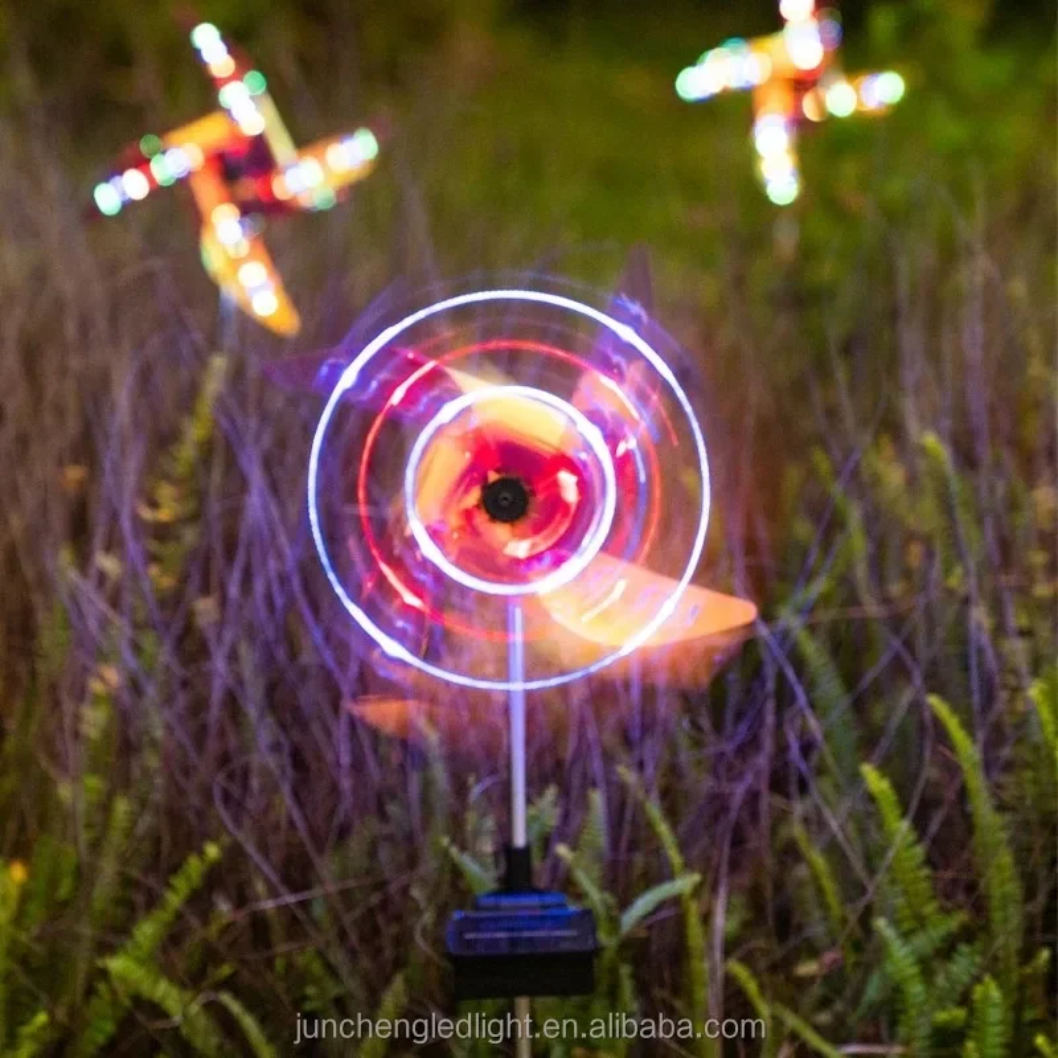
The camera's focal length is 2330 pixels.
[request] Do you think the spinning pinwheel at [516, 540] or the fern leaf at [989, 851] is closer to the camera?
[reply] spinning pinwheel
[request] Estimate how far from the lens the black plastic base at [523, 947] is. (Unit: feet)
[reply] 4
